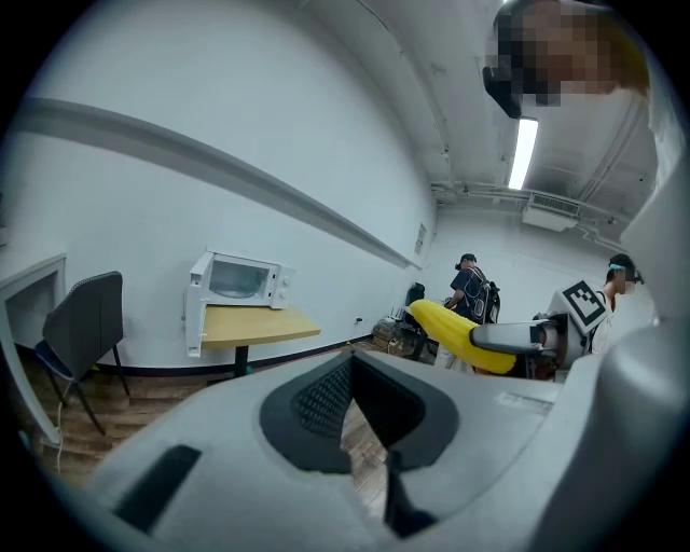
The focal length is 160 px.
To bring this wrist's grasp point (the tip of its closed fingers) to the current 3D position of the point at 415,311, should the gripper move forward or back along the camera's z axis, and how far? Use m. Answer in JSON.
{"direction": "forward", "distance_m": 0.110}

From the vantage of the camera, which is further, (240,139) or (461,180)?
(461,180)

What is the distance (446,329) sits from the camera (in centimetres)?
17.8

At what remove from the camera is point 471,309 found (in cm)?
130.2

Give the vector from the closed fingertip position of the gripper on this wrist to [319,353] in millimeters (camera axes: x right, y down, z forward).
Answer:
(-356, 907, 1721)

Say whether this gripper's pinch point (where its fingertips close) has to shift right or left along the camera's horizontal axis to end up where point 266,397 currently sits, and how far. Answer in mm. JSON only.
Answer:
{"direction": "left", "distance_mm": 43}

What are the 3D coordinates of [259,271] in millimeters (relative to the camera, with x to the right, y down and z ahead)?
(-542, -15, 916)

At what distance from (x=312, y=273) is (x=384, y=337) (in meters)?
1.709

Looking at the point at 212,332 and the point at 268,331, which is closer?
the point at 212,332

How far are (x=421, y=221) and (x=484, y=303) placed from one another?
6.621 feet

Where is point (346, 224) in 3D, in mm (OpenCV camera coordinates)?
(-20, -512, 1656)

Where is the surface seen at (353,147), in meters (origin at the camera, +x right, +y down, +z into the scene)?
(0.041, -1.152, 1.259)

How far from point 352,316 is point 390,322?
87.9 cm

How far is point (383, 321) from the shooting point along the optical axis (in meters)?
2.671

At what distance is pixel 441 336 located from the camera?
0.591 feet

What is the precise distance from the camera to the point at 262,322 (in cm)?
69.2

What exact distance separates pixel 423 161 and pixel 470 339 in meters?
3.169

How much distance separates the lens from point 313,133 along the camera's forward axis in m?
0.960

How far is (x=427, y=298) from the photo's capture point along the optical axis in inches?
130.57

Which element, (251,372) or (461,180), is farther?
(461,180)

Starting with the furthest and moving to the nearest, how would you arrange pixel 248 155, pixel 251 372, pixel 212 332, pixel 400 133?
pixel 400 133
pixel 251 372
pixel 248 155
pixel 212 332

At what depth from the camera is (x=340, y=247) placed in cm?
166.4

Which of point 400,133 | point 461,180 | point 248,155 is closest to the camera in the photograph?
point 248,155

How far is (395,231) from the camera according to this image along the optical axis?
83.85 inches

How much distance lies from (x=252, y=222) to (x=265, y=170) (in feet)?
1.176

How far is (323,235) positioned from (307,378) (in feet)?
4.847

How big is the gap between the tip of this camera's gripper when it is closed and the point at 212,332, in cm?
65.1
